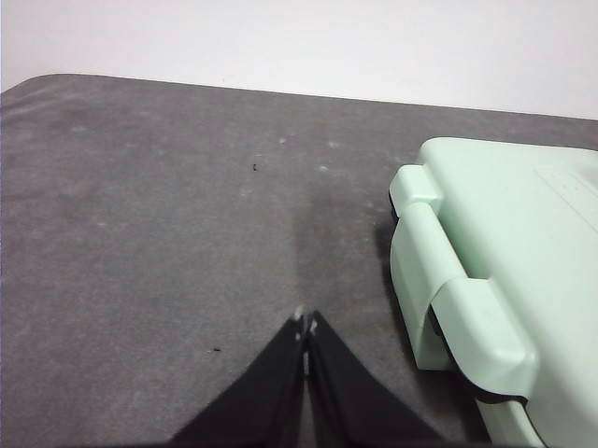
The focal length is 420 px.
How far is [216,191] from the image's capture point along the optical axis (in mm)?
406

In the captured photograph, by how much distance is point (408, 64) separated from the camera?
2.212 feet

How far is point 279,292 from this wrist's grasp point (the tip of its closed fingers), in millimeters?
178

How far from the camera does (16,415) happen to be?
20.8 cm

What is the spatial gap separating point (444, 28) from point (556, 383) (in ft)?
2.011

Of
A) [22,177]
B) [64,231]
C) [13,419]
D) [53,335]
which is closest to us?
[13,419]

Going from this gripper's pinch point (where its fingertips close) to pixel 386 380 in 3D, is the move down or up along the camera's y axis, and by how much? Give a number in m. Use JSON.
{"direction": "down", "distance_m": 0.061}

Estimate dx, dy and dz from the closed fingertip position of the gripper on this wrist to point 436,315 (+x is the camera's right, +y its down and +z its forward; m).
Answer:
(0.065, 0.016, 0.090)

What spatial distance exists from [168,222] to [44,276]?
9.8 cm

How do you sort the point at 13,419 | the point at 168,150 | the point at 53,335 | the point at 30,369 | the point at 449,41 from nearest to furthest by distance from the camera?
the point at 13,419 < the point at 30,369 < the point at 53,335 < the point at 168,150 < the point at 449,41

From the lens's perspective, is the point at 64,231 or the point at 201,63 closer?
the point at 64,231

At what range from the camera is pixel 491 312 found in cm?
19.2

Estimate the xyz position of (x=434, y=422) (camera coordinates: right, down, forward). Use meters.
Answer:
(0.068, 0.106, 0.227)

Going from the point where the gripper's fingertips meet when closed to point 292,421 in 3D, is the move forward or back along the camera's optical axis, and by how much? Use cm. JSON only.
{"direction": "back", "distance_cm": 2.5}

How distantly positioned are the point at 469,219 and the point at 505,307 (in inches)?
2.69

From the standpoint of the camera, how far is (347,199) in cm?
41.9

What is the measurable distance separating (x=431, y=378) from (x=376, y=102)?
53.3 centimetres

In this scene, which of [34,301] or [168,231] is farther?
[168,231]

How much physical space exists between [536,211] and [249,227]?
0.215m

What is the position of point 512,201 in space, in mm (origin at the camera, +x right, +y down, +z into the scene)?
(126, -14, 260)

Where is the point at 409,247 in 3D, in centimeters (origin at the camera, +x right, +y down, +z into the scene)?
(6.4, 1.5, 26.3)

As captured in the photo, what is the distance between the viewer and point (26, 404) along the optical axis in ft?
0.701

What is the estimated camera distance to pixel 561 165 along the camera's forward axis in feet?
1.019

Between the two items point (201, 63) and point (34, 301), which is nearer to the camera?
point (34, 301)

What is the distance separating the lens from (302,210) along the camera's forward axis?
15.45 inches

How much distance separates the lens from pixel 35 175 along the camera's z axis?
1.304 feet

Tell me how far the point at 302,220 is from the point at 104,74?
1.572 ft
